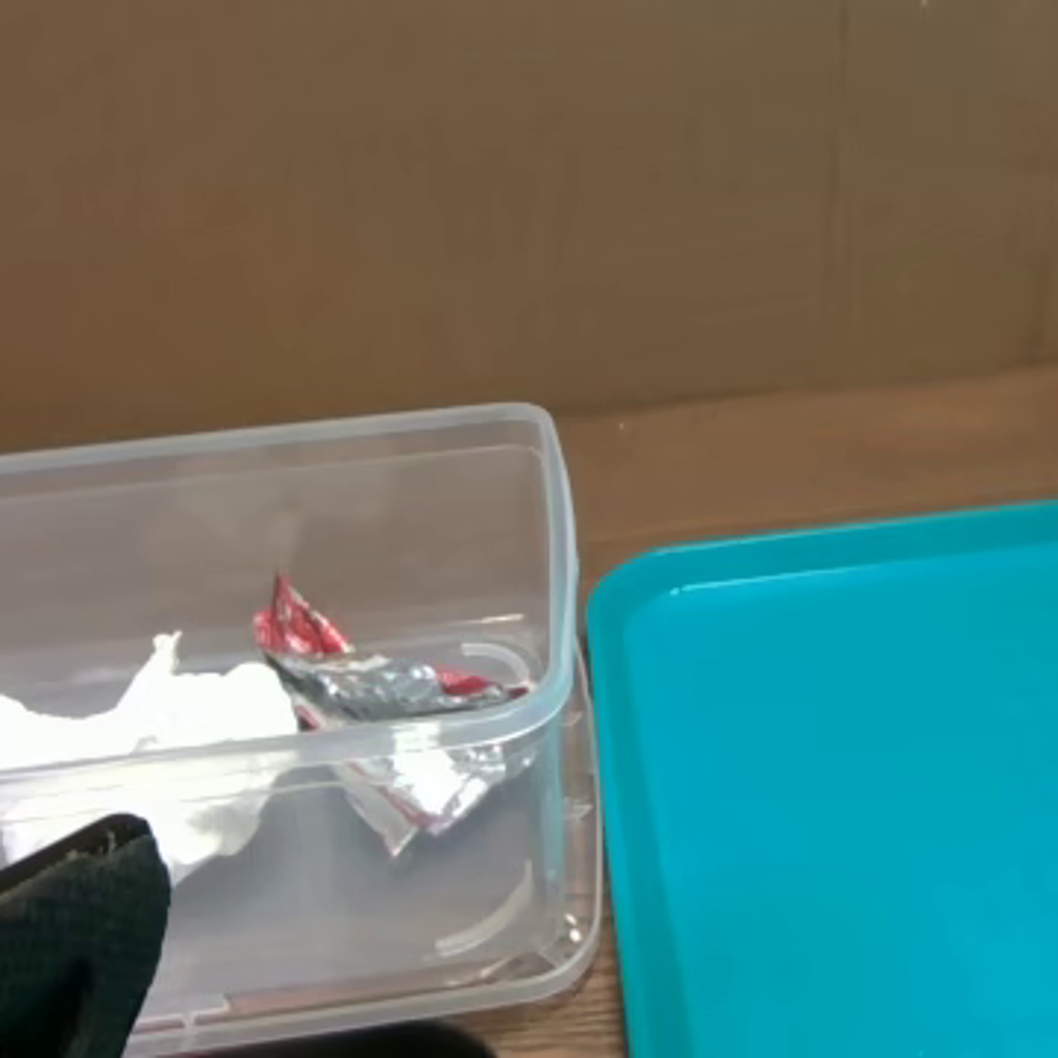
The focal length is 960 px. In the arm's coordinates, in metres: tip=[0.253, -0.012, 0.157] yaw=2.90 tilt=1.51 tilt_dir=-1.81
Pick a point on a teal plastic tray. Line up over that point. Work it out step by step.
Teal plastic tray: pixel (921, 695)
Where the gripper would land: below the image
Gap right in the image ~ 0.102 m
Gap up in the image ~ 0.217 m
Image right, in the arm's axes = (cos(yaw), sin(yaw)) = (cos(2.90), sin(2.90)) = (-0.971, 0.239)
Image up, in the arm's axes = (-sin(yaw), cos(yaw)) = (-0.239, -0.971)
Move = gap right * image right + gap up * image up = 0.102 * (-0.971, 0.239) + 0.217 * (-0.239, -0.971) = (-0.151, -0.186) m
Target = tip + move = (0.253, -0.012) + (-0.151, -0.186) = (0.102, -0.198) m
Distance to move = sqrt((-0.151)**2 + (-0.186)**2) = 0.240 m
Already lined up (within 0.02 m)? 0.240 >= 0.02, so no
